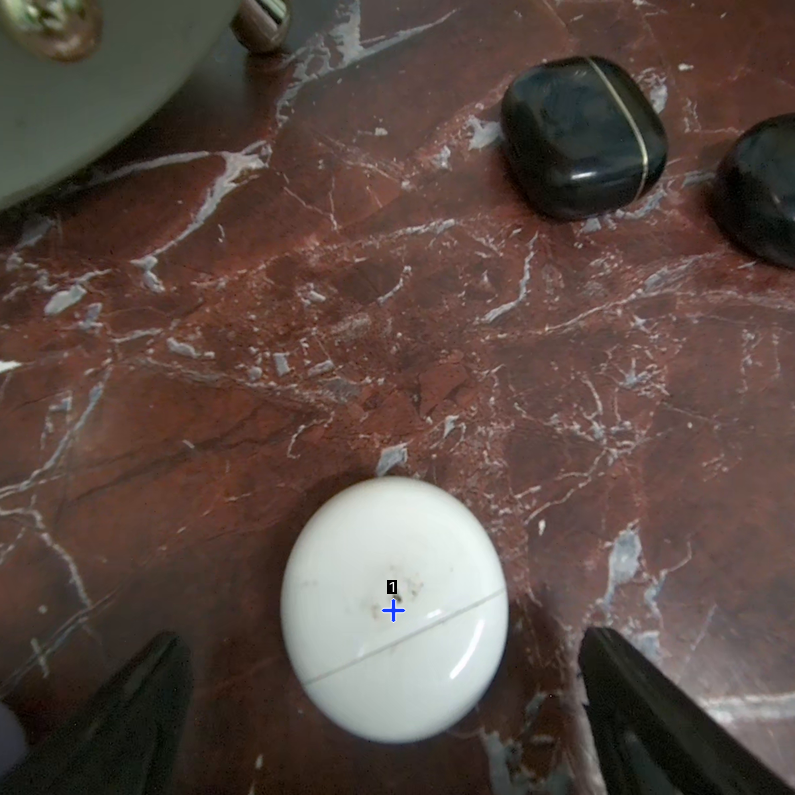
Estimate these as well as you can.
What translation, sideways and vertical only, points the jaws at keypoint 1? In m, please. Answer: Right by 0.002 m; up by 0.010 m.
